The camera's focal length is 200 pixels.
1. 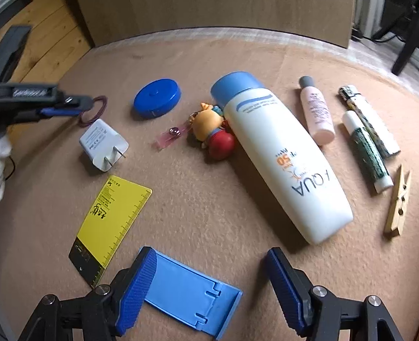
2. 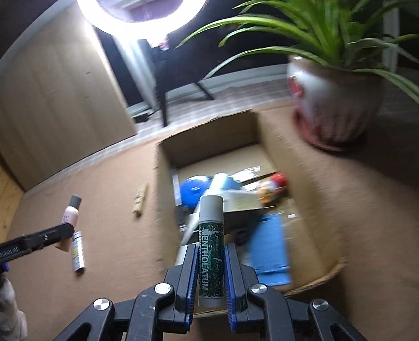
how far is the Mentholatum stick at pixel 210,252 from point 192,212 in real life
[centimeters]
~17 centimeters.

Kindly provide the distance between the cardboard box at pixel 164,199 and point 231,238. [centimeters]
~10 centimeters.

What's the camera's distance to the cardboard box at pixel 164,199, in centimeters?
~24 centimeters.

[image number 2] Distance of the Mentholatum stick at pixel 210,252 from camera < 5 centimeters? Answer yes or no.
No.

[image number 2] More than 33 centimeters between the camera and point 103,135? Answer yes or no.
Yes.

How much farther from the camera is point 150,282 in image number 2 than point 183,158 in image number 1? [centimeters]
6 centimeters.

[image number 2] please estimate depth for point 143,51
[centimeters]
~44 centimeters.

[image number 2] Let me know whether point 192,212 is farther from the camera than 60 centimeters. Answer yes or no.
No.

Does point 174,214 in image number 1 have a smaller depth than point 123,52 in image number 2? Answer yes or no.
Yes.

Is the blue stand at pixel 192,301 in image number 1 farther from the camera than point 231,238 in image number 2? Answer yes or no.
No.

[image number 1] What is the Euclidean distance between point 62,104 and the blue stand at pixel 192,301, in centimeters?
~23 centimeters.

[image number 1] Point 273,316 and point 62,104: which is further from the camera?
Point 62,104.

